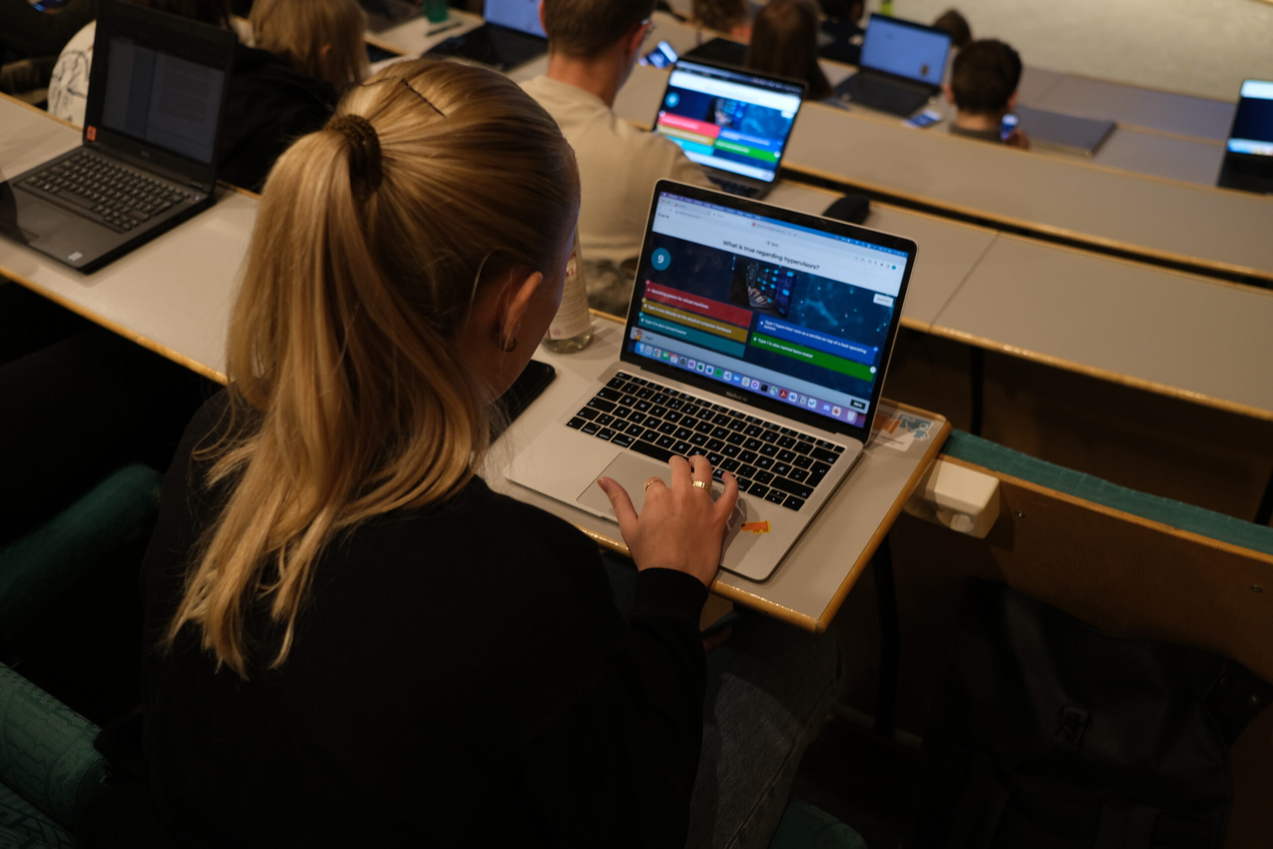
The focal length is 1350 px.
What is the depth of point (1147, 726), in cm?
131.0
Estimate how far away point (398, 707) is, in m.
0.952
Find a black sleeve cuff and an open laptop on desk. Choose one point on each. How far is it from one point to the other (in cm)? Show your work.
Black sleeve cuff: pixel (670, 592), depth ≈ 118.1 cm
Open laptop on desk: pixel (737, 364), depth ≈ 142.9 cm
Offset across the image ≈ 22.4 cm
Depth offset = 142.9 − 118.1 = 24.8 cm
Total distance = √(offset across the image² + depth offset²) = √(22.4² + 24.8²) = 33.4 cm
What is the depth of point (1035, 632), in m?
1.386
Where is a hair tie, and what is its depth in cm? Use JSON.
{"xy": [360, 149], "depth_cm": 97.7}
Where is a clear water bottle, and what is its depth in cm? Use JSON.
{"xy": [572, 312], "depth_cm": 151.4}
